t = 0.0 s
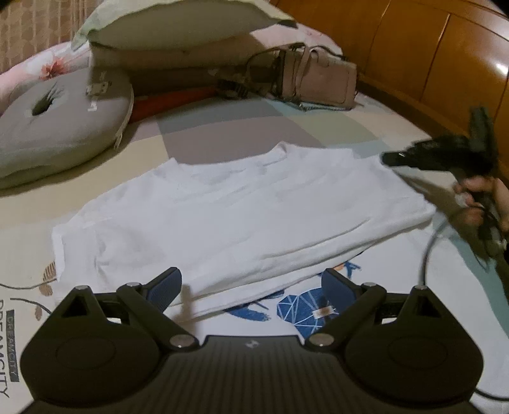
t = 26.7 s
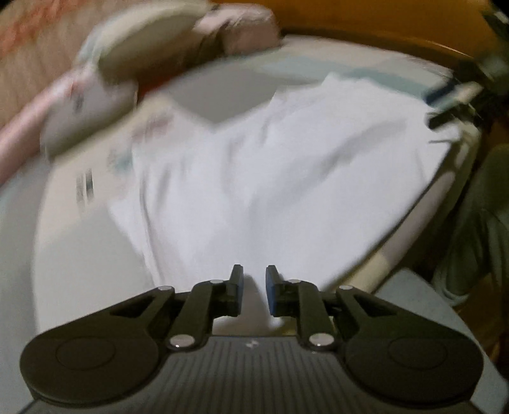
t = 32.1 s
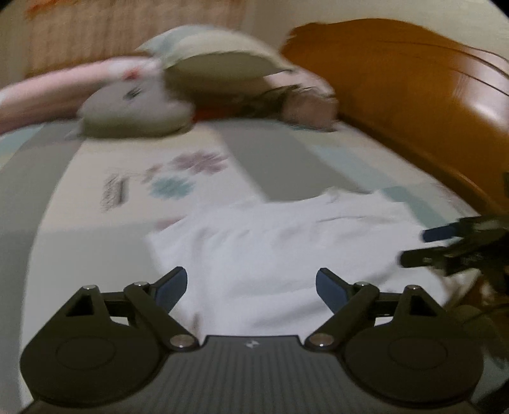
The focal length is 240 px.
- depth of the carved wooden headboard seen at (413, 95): 0.739 metres
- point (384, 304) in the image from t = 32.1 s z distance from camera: 0.086 metres
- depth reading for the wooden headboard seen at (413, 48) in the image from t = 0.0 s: 0.512 metres
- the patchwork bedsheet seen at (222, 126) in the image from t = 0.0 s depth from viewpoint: 0.386 metres
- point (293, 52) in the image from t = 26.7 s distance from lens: 0.647 metres
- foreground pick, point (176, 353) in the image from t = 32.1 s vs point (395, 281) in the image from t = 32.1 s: point (176, 353) in the image from t = 32.1 s
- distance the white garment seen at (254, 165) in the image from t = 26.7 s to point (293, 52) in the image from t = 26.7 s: 0.649 metres
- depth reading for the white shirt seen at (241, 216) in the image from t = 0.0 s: 0.232 metres
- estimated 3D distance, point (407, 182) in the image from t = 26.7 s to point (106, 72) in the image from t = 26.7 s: 0.880 metres
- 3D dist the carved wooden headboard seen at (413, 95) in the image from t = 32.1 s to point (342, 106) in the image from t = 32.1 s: 0.431 metres
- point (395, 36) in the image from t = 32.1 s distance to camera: 0.771 metres
